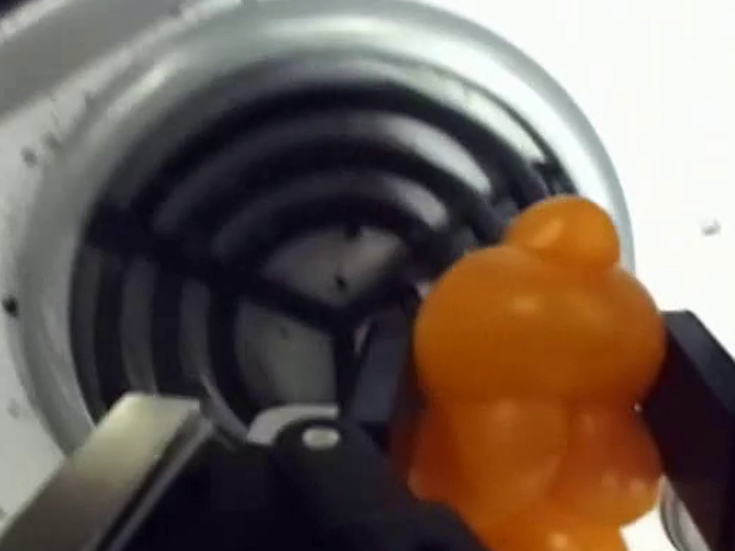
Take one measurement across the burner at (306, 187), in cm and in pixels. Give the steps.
True size ≈ 12.4 cm
Edge pixels: (26, 353), (524, 58)
Size in the image = √((524 − 26)² + (353 − 58)²) = 579 px
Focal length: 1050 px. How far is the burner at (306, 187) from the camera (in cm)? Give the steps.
Distance from the camera = focal length × true size / size in the image = 1050 × 12.4 / 579 = 22.5 cm
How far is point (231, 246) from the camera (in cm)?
22.8
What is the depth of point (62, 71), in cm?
21.6
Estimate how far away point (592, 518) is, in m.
0.158
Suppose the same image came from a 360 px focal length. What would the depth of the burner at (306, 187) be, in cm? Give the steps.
Distance from the camera = focal length × true size / size in the image = 360 × 12.4 / 579 = 7.7 cm
